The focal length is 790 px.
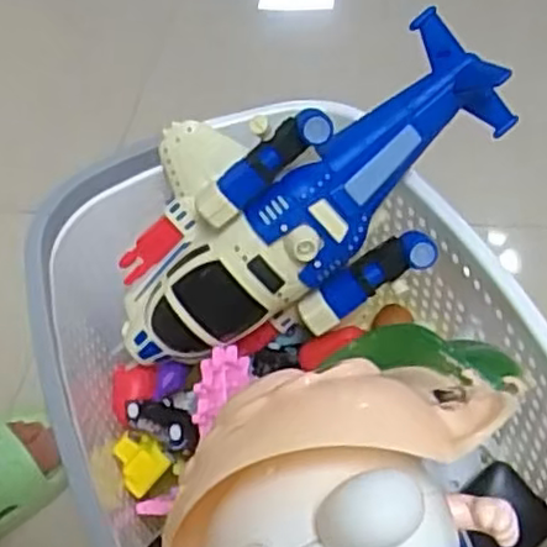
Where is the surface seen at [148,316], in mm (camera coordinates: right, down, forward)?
(-79, 26, 515)

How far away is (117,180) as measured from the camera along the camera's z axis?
536 millimetres

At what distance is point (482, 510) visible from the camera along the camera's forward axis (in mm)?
364

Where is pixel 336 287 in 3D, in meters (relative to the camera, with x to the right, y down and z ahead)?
(0.040, 0.008, 0.499)

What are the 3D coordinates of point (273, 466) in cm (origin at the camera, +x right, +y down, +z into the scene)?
(0.0, 7.2, 31.1)

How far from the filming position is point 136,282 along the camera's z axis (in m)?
0.52

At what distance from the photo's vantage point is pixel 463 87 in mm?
478

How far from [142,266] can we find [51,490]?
1.013 ft

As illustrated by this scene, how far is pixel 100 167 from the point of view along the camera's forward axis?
51.7 centimetres

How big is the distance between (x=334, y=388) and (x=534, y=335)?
0.17 meters

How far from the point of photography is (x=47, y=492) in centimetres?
73.2

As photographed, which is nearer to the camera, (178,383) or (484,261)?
(484,261)

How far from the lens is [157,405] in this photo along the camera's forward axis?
525mm

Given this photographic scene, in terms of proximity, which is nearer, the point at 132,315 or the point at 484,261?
the point at 484,261

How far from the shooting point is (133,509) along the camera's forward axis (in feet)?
1.61

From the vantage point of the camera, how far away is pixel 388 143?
0.47 m

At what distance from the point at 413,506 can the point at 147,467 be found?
0.26 metres

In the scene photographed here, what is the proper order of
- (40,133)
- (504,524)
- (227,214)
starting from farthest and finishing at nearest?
1. (40,133)
2. (227,214)
3. (504,524)

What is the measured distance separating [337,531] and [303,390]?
5.4 cm

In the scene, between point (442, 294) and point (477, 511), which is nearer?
point (477, 511)

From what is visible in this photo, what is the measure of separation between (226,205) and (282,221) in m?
0.03

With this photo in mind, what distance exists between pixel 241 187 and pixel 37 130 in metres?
0.81

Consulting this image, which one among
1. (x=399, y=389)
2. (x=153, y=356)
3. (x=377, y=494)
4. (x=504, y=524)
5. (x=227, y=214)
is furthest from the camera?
(x=153, y=356)
